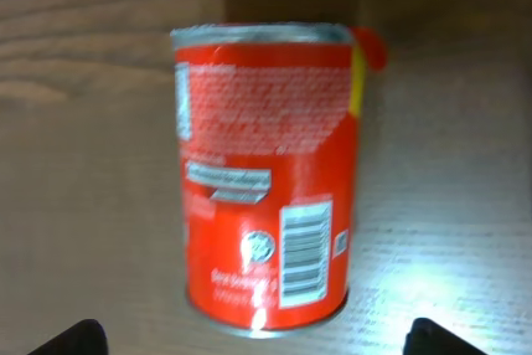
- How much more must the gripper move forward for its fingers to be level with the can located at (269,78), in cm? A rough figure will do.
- 5 cm
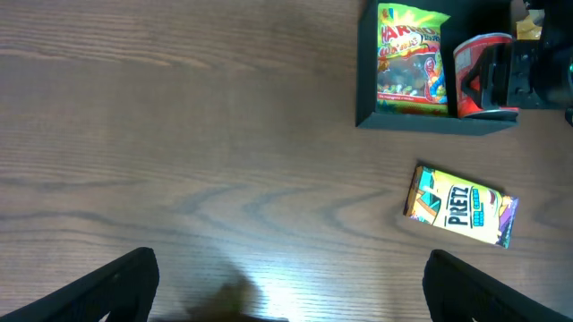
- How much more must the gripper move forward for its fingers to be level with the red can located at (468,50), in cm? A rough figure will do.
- 34 cm
